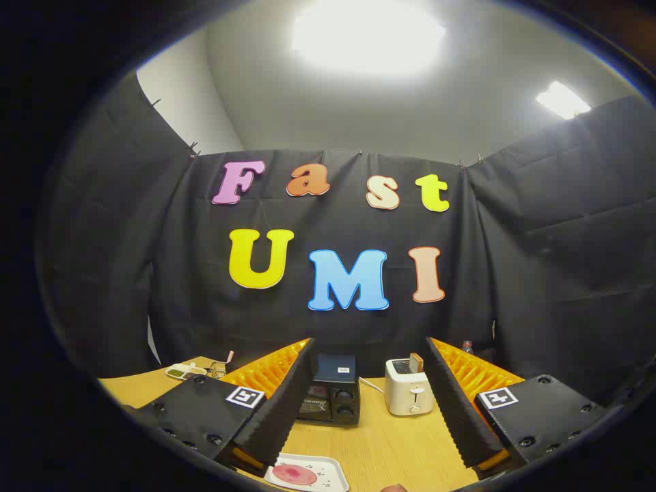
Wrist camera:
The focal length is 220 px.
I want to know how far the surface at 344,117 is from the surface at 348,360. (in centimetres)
204.2 cm
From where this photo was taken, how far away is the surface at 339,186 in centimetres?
116.1 cm
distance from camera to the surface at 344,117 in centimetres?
170.6 cm
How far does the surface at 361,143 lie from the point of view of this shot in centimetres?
188.9 cm
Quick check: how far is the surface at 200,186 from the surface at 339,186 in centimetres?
86.0 cm
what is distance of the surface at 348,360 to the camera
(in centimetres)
55.3 cm
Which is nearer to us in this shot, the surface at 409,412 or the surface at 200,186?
The surface at 409,412
